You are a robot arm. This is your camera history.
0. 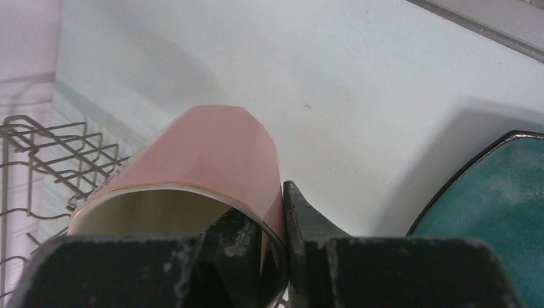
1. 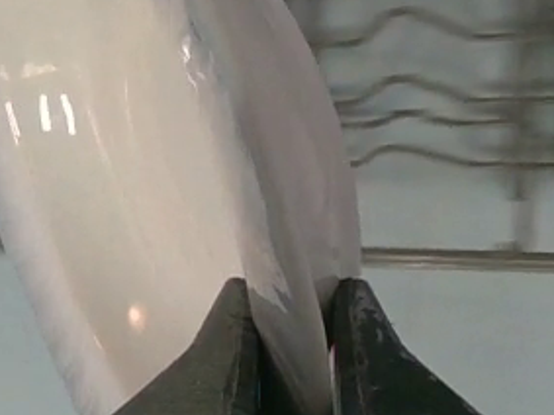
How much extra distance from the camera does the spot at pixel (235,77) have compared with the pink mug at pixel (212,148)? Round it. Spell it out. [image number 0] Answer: fifteen centimetres
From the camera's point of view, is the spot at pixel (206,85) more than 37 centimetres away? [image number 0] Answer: nope
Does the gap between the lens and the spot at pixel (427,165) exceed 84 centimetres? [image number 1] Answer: nope
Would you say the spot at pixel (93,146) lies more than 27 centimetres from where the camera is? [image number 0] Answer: yep
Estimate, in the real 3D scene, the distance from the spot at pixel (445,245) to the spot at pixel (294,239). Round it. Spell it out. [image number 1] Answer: twenty-six centimetres
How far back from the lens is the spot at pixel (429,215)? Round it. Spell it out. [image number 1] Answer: thirty-eight centimetres
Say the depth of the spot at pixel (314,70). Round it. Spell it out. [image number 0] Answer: twenty-four centimetres
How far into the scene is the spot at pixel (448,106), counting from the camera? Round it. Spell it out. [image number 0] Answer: twenty-one centimetres
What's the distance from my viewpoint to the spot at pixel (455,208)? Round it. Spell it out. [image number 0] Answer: twenty-one centimetres
